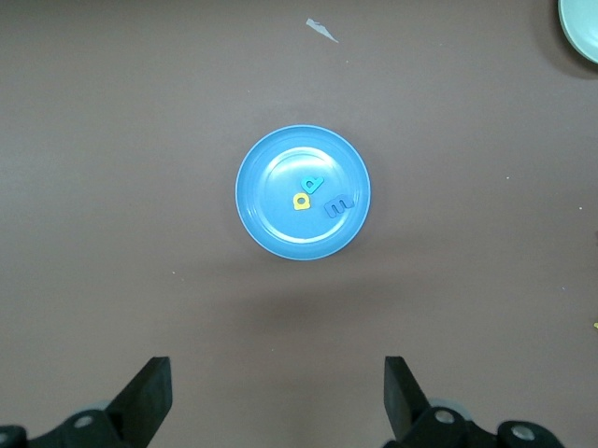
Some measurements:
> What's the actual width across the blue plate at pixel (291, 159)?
~19.9 cm
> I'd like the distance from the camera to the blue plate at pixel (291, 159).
~53.9 cm
